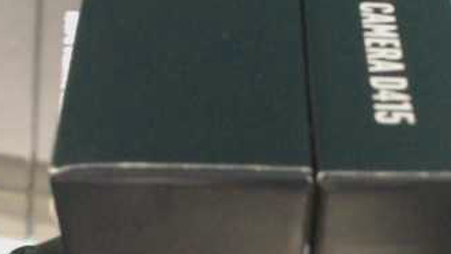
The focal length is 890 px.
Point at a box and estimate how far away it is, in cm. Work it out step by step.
Pixel: (181, 170)
Opposite edges: (52, 185), (311, 185)
Apparent size = 311 - 52 = 259 px
Real size ≈ 2.6 cm
Distance = focal length × real size / apparent size = 890 × 2.6 / 259 = 8.9 cm
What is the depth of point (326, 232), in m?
0.096
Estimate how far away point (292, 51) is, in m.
0.102
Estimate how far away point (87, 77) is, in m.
0.096
